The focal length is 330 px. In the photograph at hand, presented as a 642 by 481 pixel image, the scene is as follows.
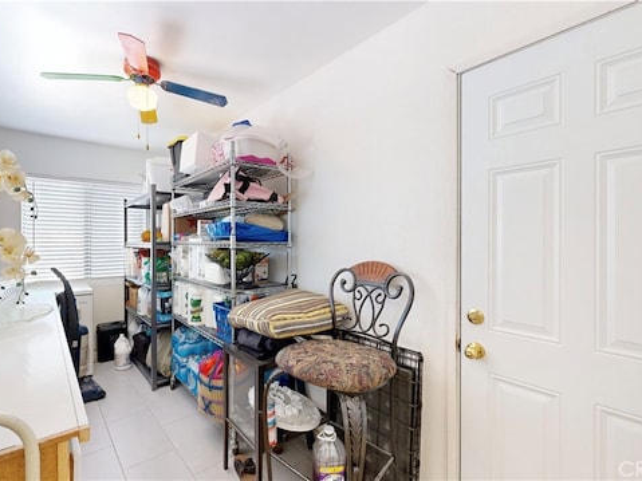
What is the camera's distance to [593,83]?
114 cm

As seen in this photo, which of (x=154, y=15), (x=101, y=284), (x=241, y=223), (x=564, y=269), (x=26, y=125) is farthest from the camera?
(x=101, y=284)

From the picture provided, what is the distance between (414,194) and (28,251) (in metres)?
1.60

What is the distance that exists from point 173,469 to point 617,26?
8.78 feet

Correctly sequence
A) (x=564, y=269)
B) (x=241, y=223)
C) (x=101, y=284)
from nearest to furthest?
1. (x=564, y=269)
2. (x=241, y=223)
3. (x=101, y=284)

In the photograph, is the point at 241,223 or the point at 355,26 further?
the point at 241,223

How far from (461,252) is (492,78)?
0.70 m

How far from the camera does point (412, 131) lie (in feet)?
5.21

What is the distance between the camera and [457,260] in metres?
1.45

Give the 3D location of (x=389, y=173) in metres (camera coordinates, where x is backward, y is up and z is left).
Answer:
(-1.68, 0.34, -0.33)

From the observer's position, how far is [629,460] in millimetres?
1103

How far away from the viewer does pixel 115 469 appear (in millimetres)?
1726

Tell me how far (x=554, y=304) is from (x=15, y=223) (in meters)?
4.26

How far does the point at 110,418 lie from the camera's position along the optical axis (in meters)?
2.20

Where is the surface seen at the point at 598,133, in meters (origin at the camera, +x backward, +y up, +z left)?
(-1.13, 0.34, -0.87)

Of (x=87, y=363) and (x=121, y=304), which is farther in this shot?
(x=121, y=304)

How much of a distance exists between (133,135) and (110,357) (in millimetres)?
2319

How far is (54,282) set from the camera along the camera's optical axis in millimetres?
3124

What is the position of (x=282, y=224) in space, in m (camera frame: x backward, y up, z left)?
(-2.29, 0.11, 0.29)

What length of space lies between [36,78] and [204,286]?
1776 mm

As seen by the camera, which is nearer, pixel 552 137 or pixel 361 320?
pixel 552 137

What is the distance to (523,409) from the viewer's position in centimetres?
128

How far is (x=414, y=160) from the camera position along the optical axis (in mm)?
1577
